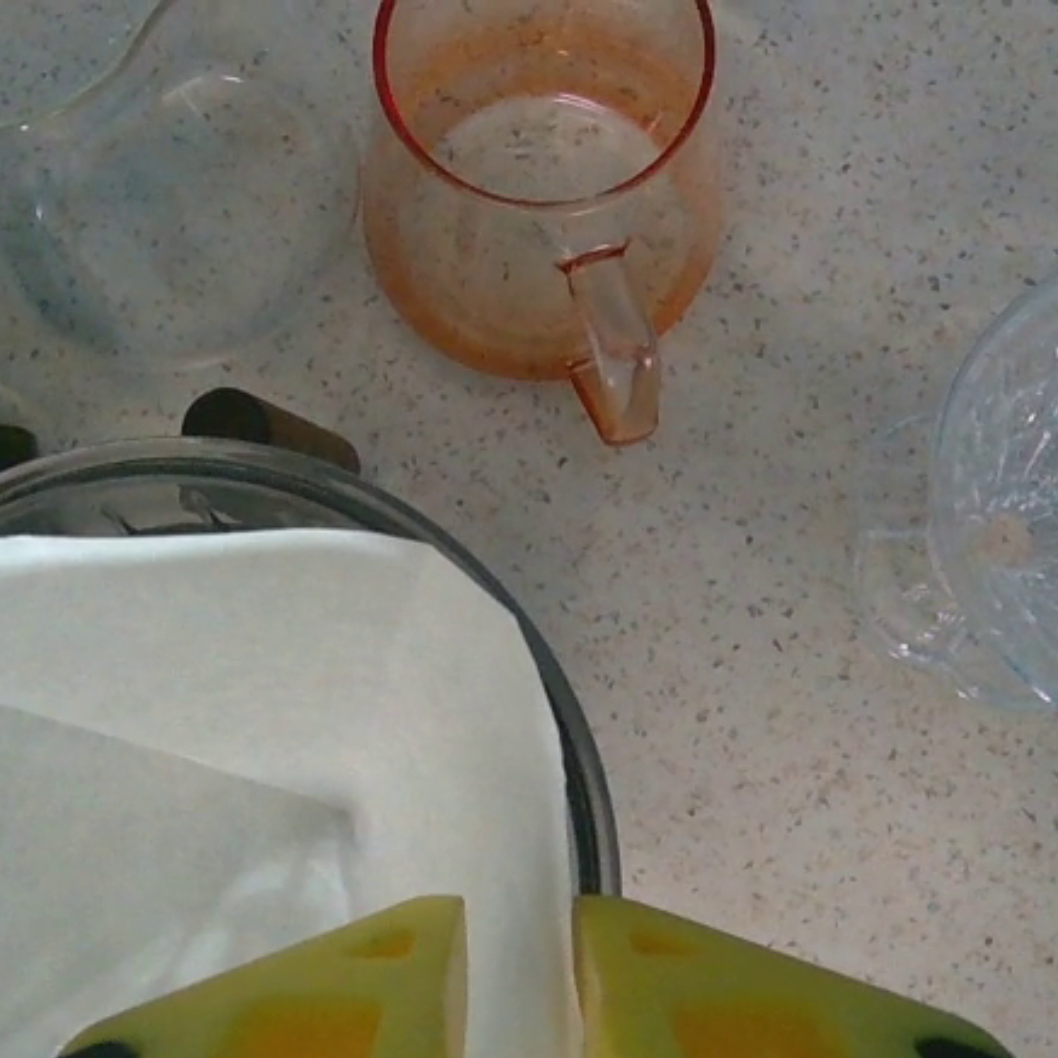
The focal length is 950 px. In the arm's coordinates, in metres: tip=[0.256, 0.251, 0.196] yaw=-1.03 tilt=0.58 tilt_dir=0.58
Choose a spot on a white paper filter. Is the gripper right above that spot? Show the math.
White paper filter: pixel (47, 780)
Going straight down, the gripper lands at: (521, 918)
Error right in the picture ≈ -0.067 m
Error up in the picture ≈ 0.013 m
Picture right, in the arm's axes = (cos(yaw), sin(yaw)) = (cos(-1.03), sin(-1.03)) = (0.515, -0.857)
Picture up, in the arm's axes = (-sin(yaw), cos(yaw)) = (0.857, 0.515)
Move = error right × picture right + error up × picture up = -0.067 × (0.515, -0.857) + 0.013 × (0.857, 0.515) = (-0.023, 0.064) m
Goal = tip + move = (0.256, 0.251) + (-0.023, 0.064) = (0.233, 0.315) m
Length of the move = √((-0.023)² + 0.064²) = 0.068 m
Lined up (within 0.02 m)? 0.068 ≥ 0.02, so no
